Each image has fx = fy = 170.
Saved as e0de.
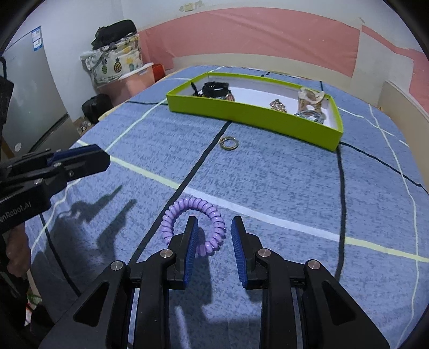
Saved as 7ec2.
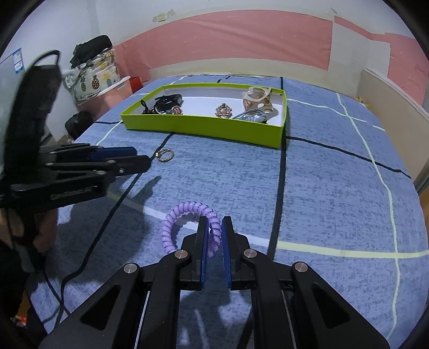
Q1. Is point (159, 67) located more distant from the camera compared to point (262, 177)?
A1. Yes

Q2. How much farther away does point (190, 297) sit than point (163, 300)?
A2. 6 centimeters

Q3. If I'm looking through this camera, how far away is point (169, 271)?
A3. 6 centimeters

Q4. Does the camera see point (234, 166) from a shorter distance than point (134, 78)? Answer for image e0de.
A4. Yes

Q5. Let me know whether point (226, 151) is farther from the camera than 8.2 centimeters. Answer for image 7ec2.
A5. Yes

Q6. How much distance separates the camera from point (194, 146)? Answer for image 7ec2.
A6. 22 centimeters

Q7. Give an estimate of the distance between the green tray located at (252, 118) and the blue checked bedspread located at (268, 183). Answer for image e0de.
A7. 10 centimeters

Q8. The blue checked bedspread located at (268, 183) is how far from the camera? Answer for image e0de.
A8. 16 centimeters

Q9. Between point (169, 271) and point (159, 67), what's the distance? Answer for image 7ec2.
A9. 188 centimeters

